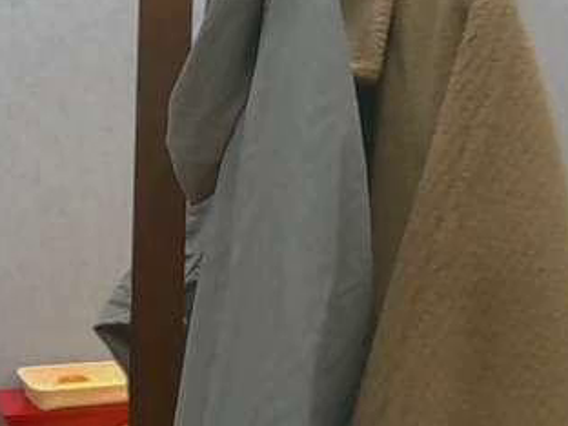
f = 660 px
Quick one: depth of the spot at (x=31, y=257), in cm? 154
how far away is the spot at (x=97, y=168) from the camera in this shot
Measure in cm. 159
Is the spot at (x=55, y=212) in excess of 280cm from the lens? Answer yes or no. No
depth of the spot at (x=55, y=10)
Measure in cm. 155
